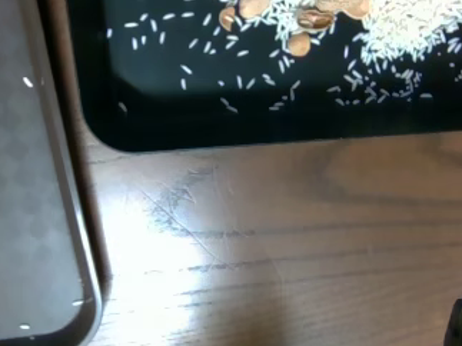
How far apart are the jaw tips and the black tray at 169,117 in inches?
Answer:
~7.5 inches
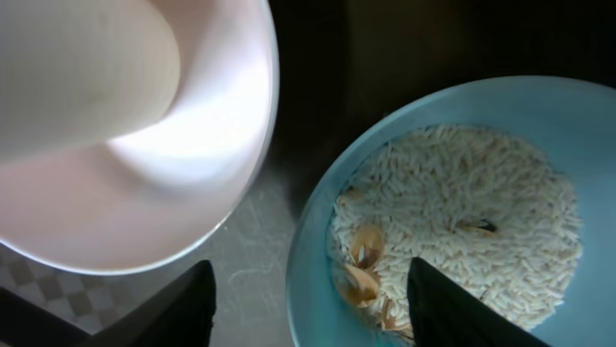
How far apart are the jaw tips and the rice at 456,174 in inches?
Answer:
~3.1 inches
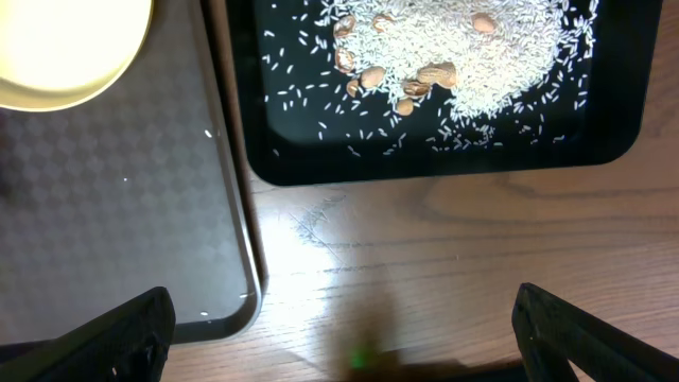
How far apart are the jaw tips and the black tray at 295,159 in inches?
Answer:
~7.6 inches
